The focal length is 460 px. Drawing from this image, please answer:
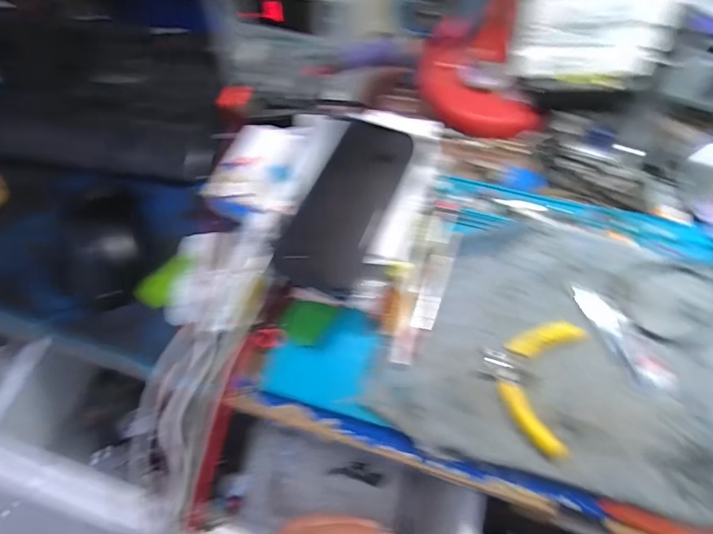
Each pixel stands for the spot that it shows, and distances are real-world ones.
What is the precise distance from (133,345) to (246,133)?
0.219m

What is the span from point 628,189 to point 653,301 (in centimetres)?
11.7

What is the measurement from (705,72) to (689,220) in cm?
14.6

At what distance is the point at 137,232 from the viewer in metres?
0.414

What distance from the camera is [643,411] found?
35.2 cm

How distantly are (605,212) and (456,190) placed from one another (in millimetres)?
138

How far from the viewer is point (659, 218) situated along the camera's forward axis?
1.380 feet

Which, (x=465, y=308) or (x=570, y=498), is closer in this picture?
(x=570, y=498)

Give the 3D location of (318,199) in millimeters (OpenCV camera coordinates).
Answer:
(-31, -54, 373)

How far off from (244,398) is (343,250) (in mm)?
141

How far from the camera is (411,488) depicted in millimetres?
483

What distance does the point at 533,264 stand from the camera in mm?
412

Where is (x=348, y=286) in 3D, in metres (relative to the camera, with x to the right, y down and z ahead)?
(-0.006, 0.015, 0.366)

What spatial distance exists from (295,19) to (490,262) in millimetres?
277

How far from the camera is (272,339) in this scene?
0.377 meters

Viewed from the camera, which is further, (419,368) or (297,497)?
(297,497)

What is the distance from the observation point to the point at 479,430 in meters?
0.348

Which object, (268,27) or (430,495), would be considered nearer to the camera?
(268,27)

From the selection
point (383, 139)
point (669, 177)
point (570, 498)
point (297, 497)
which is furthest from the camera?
point (297, 497)

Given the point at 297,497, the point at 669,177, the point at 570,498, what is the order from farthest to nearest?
the point at 297,497 > the point at 669,177 > the point at 570,498

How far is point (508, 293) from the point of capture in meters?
0.403

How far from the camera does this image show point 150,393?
0.343m

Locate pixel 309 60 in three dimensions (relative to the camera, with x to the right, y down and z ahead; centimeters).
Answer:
(-4.3, -19.1, 42.7)
